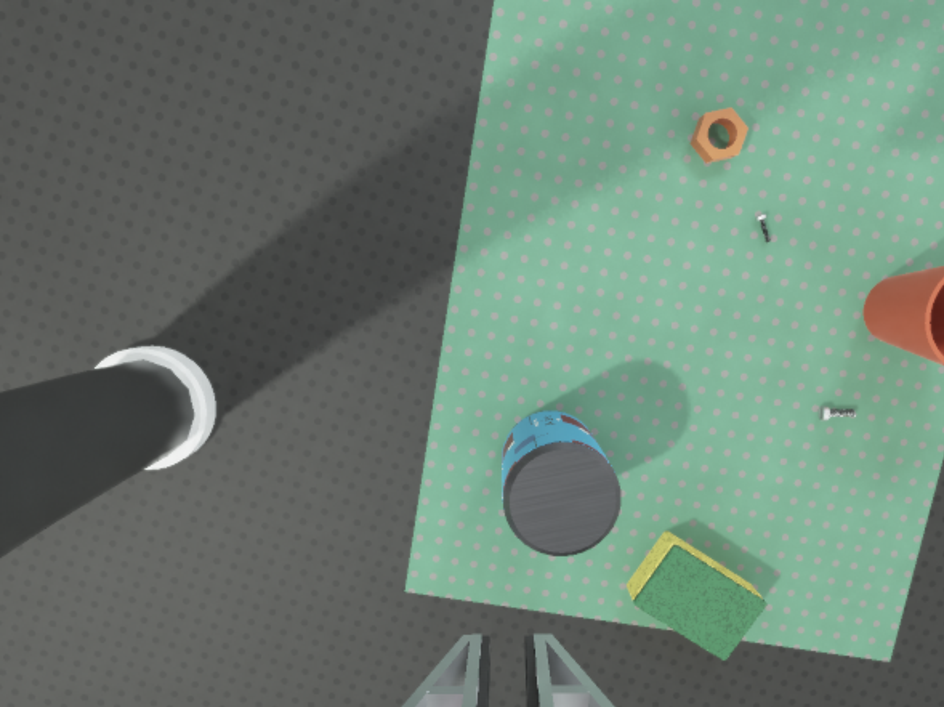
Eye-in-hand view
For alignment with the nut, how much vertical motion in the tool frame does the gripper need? 176 mm up
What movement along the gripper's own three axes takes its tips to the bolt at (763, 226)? 188 mm right, then 106 mm up, then 382 mm forward
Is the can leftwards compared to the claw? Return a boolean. false
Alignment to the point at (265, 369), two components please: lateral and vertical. 181 mm left, then 1 mm up
